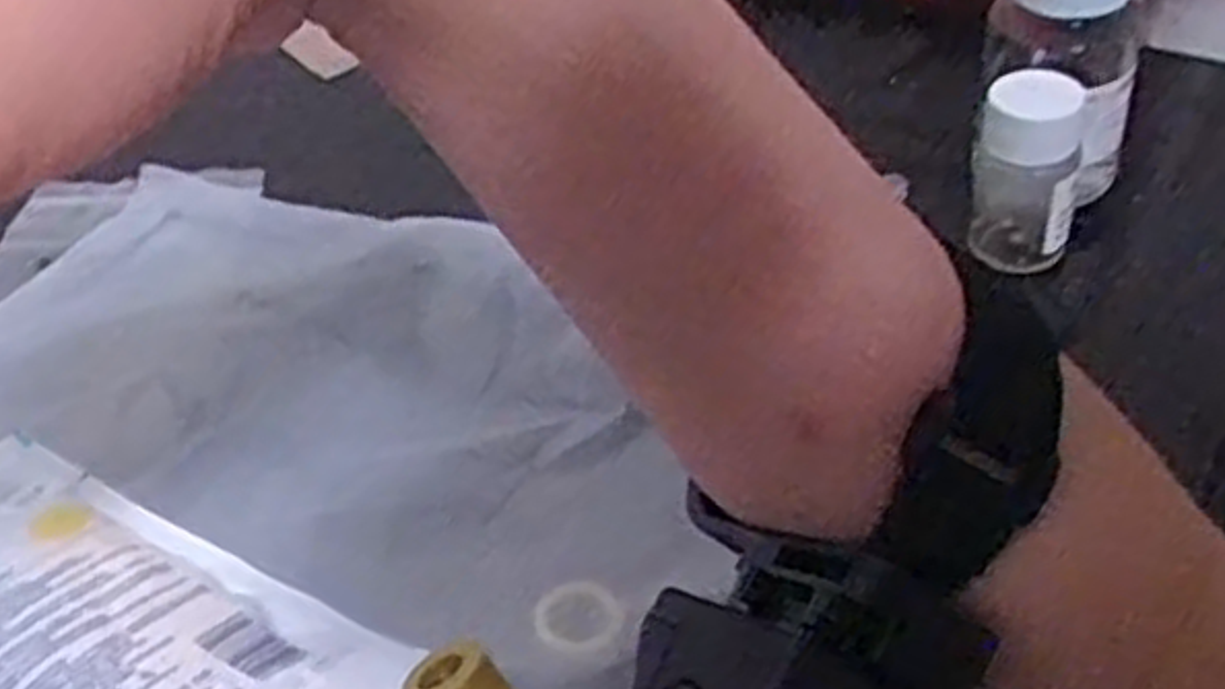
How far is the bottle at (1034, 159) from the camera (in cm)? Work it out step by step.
Opposite edges: (1037, 68), (1012, 275)
Physical size: about 6.6 cm
Apparent size = sqrt((1037 - 1012)^2 + (275 - 68)^2) = 209 px
Focal length: about 1380 px
Depth = focal length * physical size / apparent size = 1380 * 6.6 / 209 = 43.6 cm
